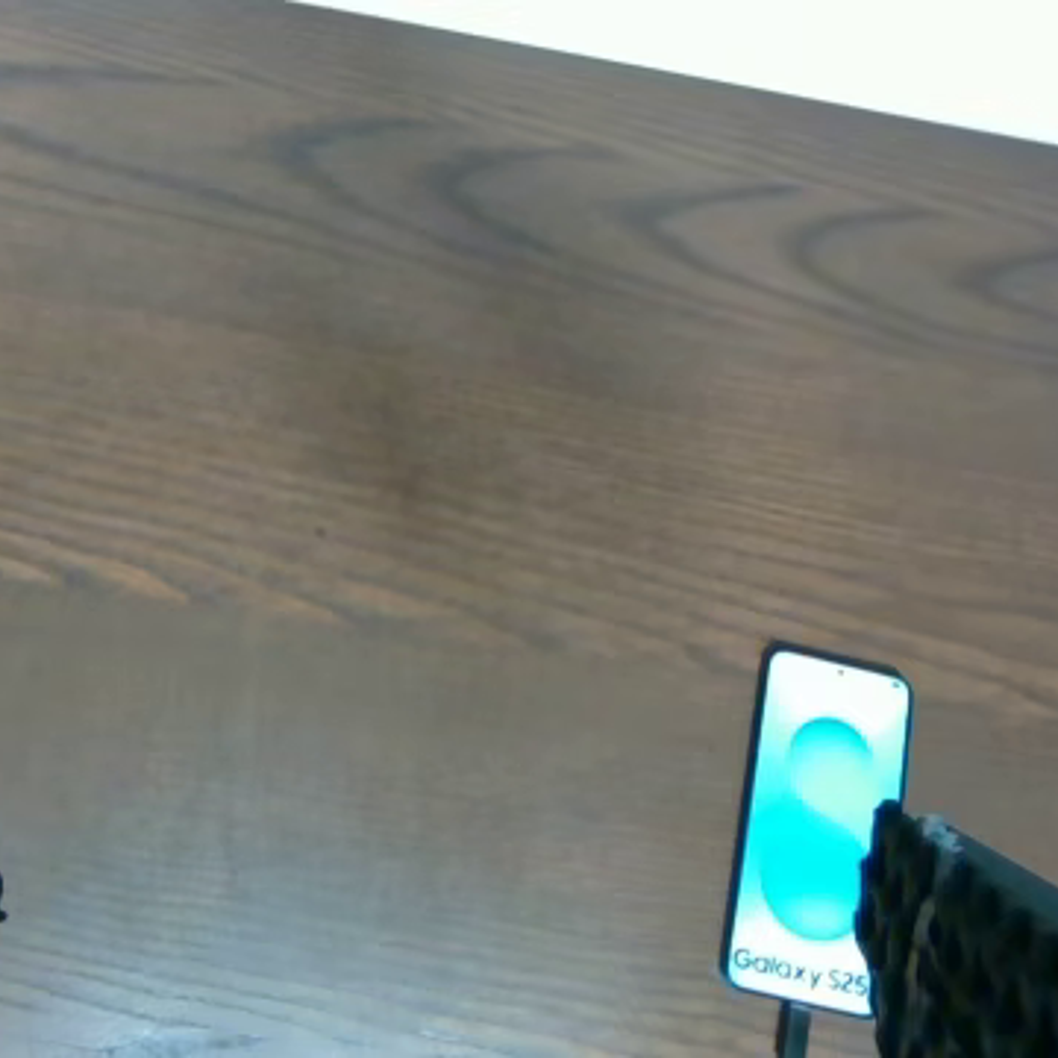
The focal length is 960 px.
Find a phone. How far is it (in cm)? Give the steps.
Pixel: (827, 765)
Edges: (790, 999), (843, 659)
Size in the image = √((843 - 790)² + (999 - 659)²) = 344 px
Actual size ≈ 15.8 cm
Distance from the camera = focal length · actual size / size in the image = 960 · 15.8 / 344 = 44.1 cm
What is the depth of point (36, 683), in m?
0.433
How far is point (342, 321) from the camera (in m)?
0.497
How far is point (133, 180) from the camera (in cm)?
50.6
